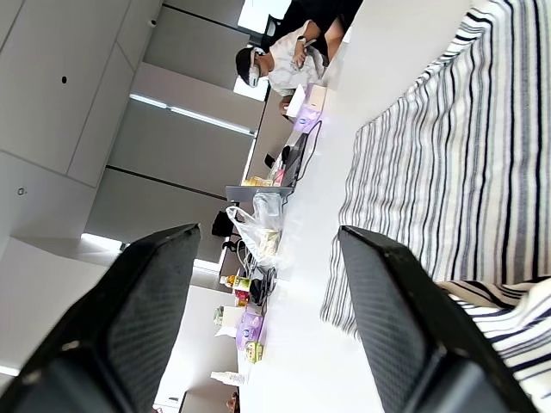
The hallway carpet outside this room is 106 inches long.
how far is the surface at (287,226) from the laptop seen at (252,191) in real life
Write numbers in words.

eight inches

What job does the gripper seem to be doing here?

It seems to be getting ready to handle or fold the cloth lying on the table.

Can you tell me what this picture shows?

A sideways view past two black gripper fingers shows a white table with a striped cloth, a laptop, bags and packages, and a person at the far end.

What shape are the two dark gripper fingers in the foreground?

They are long and roughly rectangular, with flat, textured inner faces.

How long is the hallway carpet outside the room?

106 inches

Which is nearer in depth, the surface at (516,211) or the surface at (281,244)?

the surface at (516,211)

